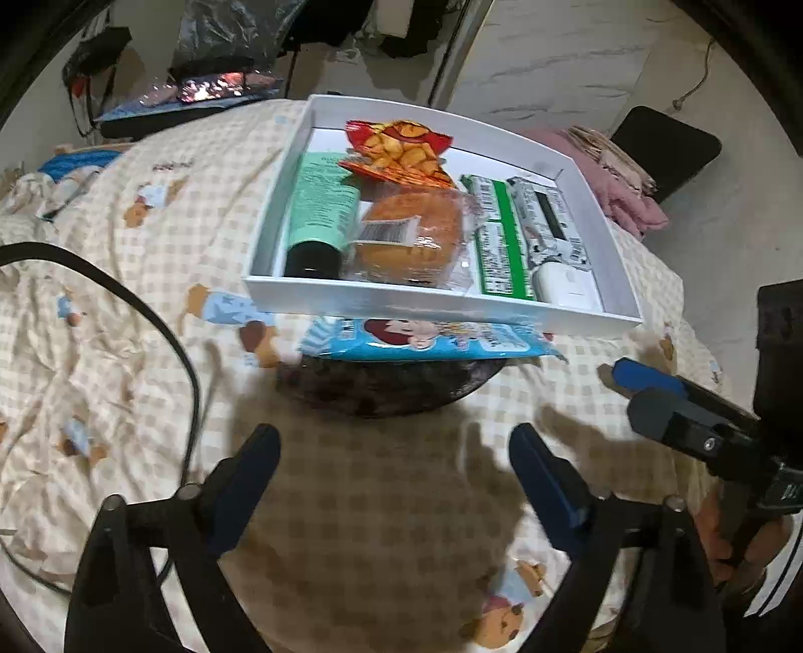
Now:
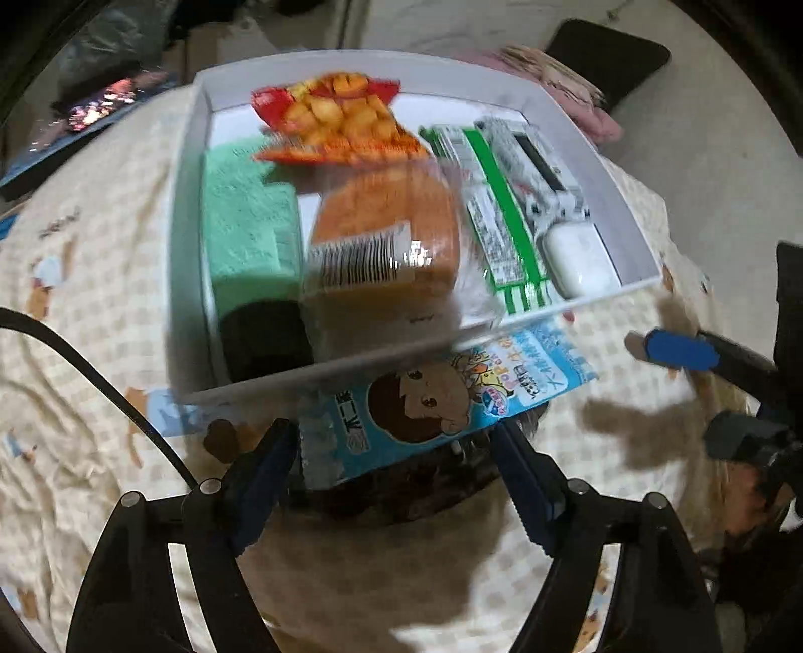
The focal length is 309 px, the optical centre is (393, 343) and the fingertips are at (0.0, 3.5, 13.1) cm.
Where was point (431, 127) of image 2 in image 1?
[469, 176]
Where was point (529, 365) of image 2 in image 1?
[496, 333]
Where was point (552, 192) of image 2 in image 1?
[553, 238]
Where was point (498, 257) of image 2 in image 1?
[493, 273]
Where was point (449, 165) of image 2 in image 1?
[468, 198]
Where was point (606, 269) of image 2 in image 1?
[589, 303]
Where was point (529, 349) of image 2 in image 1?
[500, 329]
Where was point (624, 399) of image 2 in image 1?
[587, 414]
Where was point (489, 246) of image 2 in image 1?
[488, 264]
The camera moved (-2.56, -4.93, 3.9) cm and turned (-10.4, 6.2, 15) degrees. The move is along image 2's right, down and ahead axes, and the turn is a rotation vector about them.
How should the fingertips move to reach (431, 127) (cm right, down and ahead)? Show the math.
Match in image 1: (469, 176)
Lens distortion: large, but it mostly cancels out here
With the camera's turn undone = (469, 176) rotated by (10.4, -6.2, -15) degrees = (384, 86)
Parallax in x = 384 - 431 = -47 px
Pixels from centre = 384 - 393 = -9 px
Depth = (focal length × move right - pixels from centre × move ahead) / parallax = (309 × (-2.56) - (-9) × 3.9) / (-47) = (-791.04 - (-35.1)) / (-47) = -755.94 / (-47) = 16.1 cm
Right of the camera ≈ 2.4 cm
Down from the camera ≈ -13.8 cm
From the fingertips = (right, down, depth) - fingertips = (2.4, -13.8, 16.1) - (0.0, 3.5, 13.1) = (2.4, -17.3, 3.0) cm
Would the fingertips close on that exact spot? no
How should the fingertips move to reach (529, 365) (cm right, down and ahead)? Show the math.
Match in image 1: (496, 333)
Lens distortion: small
With the camera's turn undone = (496, 333) rotated by (10.4, -6.2, -15) degrees = (449, 255)
Parallax in y = 255 - 365 = -110 px
Pixels from centre = 255 - 343 = -88 px
Depth = (focal length × move down - pixels from centre × move ahead) / parallax = (309 × (-4.93) - (-88) × 3.9) / (-110) = (-1523.37 - (-343.2)) / (-110) = -1180.17 / (-110) = 10.7 cm
Right of the camera ≈ 5.1 cm
Down from the camera ≈ 0.8 cm
From the fingertips = (right, down, depth) - fingertips = (5.1, 0.8, 10.7) - (0.0, 3.5, 13.1) = (5.1, -2.7, -2.4) cm
Would the fingertips close on that exact spot? no
